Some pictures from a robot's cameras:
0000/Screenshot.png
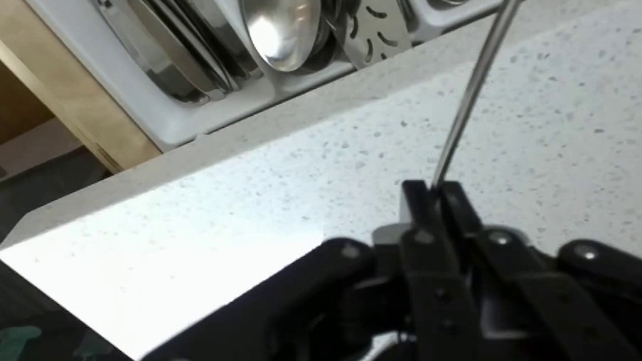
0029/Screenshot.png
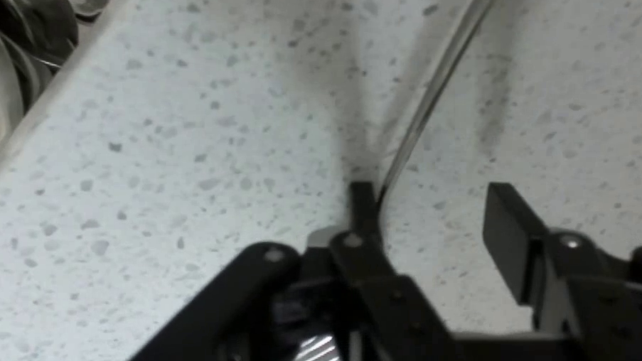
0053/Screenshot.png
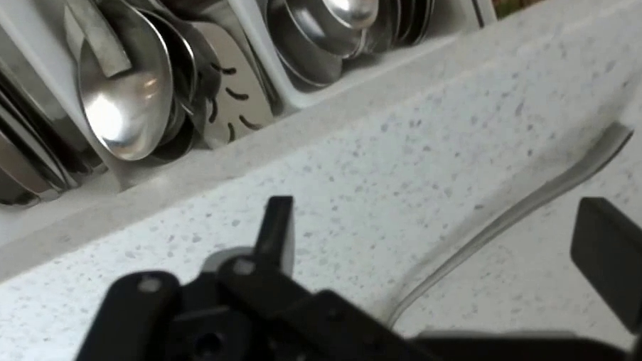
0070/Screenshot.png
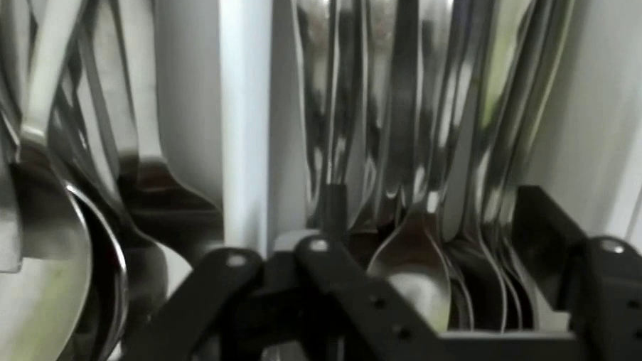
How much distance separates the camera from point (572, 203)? 174 mm
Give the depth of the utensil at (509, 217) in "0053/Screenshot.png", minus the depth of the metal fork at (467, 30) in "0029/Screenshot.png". 80 mm
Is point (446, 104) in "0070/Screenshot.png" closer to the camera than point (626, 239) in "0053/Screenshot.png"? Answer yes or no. no
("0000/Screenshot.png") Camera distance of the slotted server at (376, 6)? 344 mm
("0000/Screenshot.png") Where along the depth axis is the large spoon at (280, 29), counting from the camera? 357 mm
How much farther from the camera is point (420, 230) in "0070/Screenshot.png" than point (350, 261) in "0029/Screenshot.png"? 75 mm
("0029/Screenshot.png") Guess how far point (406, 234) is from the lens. 185 mm
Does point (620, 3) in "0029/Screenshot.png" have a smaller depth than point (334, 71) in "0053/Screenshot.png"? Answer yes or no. yes
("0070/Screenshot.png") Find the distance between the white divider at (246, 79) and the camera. 147 mm
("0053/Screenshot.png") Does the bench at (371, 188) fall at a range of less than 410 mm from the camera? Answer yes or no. yes
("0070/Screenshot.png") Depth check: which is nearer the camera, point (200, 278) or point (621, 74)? point (200, 278)
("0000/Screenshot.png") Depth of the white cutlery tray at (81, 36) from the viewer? 393 mm
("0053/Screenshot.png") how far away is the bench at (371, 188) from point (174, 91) 159 mm
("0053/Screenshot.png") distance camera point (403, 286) 245 mm
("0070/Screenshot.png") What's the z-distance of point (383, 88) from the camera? 177 mm
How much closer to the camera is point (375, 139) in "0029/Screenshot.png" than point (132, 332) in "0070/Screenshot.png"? 36 mm
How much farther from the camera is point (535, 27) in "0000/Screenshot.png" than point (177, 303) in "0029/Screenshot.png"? 43 mm
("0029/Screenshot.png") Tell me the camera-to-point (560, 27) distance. 150 mm
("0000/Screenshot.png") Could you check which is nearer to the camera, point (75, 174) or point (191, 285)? point (191, 285)
